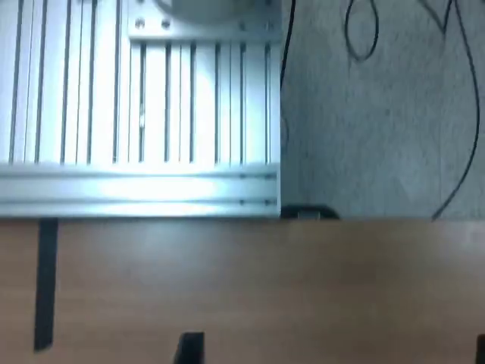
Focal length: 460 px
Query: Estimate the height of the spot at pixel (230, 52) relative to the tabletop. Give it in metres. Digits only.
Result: 0.060
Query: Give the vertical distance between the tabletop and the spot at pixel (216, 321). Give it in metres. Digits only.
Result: 0.000
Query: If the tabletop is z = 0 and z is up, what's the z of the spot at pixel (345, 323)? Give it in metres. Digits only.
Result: 0.000
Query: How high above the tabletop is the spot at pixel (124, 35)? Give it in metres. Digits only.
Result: 0.057
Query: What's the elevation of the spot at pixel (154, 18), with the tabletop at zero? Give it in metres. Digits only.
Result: 0.079
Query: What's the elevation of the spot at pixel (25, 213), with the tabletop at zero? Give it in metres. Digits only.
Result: 0.057
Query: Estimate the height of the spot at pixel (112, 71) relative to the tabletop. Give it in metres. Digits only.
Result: 0.057
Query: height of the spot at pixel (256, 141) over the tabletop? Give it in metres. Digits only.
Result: 0.061
